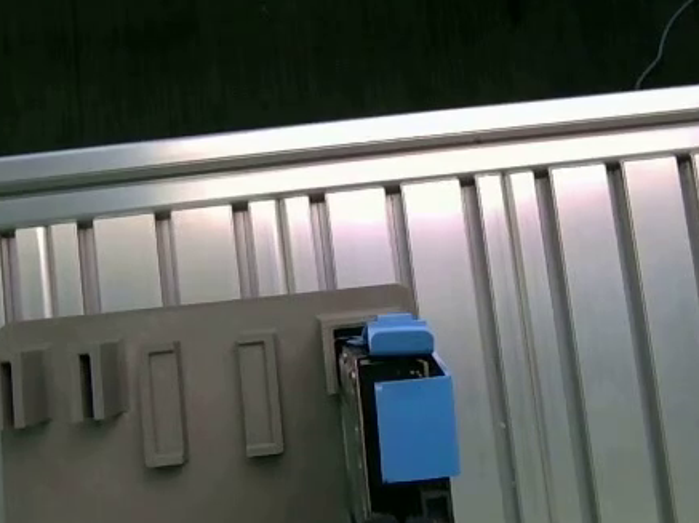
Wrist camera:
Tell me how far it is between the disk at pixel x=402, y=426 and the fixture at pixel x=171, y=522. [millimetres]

Looks like 192 mm.

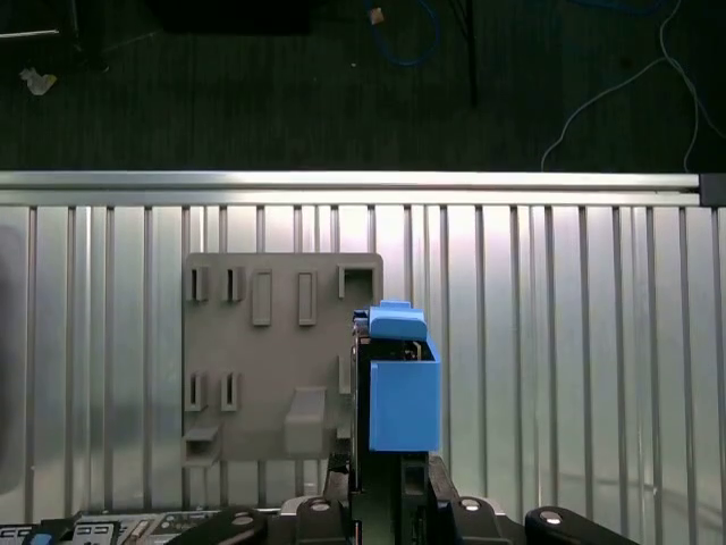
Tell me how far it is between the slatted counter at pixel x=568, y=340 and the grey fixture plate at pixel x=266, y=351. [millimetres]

Looks like 332 mm.

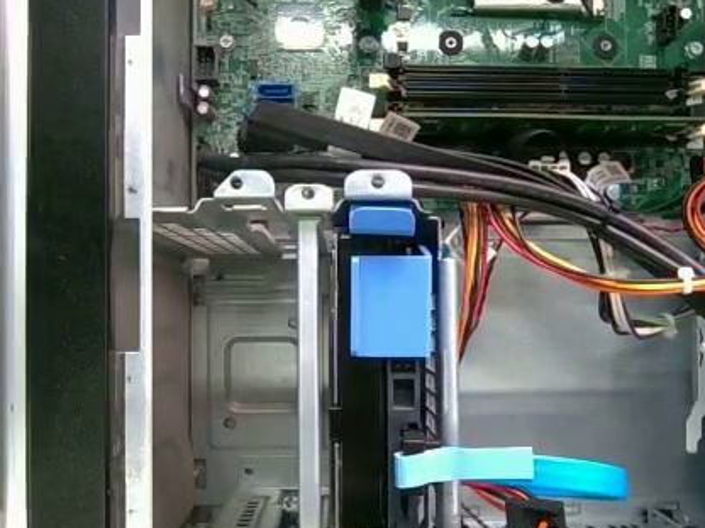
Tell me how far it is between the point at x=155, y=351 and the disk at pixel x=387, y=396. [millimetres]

Looks like 117 mm.

